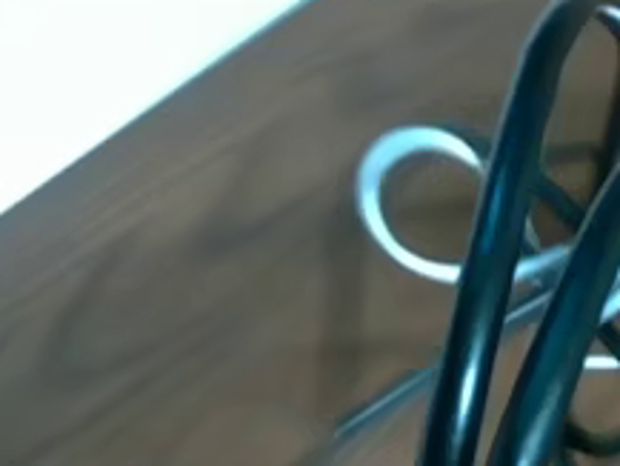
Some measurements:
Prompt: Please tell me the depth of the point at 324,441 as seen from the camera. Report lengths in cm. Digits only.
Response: 44.7

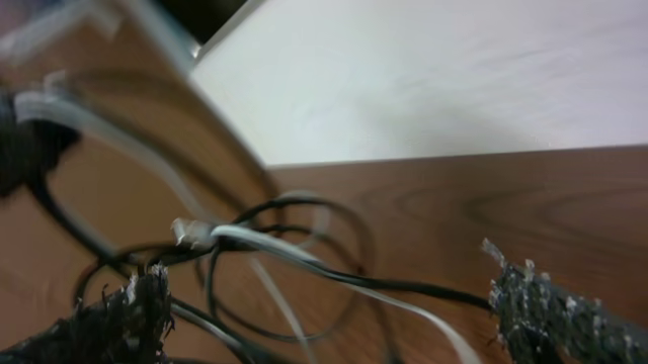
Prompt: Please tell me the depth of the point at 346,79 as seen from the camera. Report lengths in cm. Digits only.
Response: 55.6

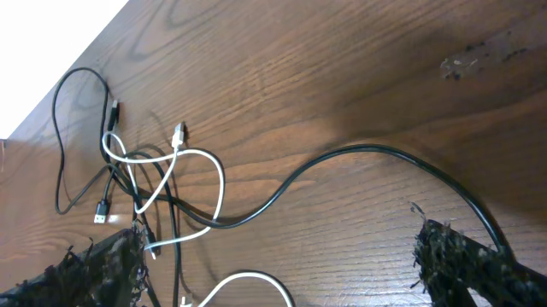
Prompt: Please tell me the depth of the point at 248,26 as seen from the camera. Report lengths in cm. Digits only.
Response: 26.2

